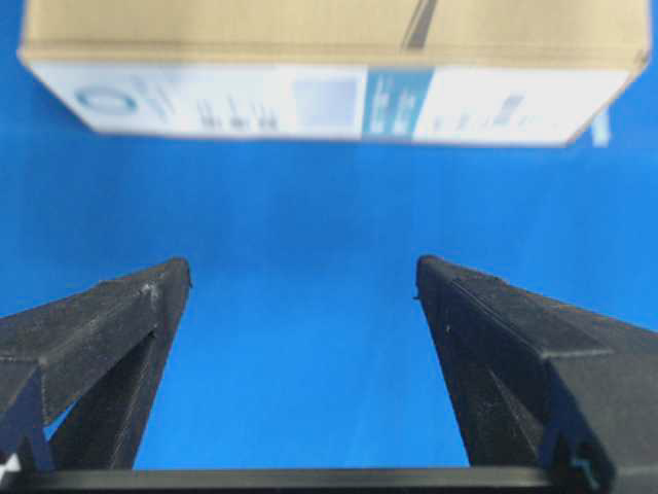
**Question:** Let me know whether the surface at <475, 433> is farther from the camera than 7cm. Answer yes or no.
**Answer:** yes

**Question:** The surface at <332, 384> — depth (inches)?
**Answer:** 11in

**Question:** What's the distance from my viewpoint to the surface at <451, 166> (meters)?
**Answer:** 0.28m

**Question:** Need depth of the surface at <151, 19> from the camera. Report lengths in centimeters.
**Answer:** 22cm

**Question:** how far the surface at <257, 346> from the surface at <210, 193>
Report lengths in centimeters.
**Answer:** 7cm

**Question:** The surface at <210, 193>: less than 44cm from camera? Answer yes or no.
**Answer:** yes

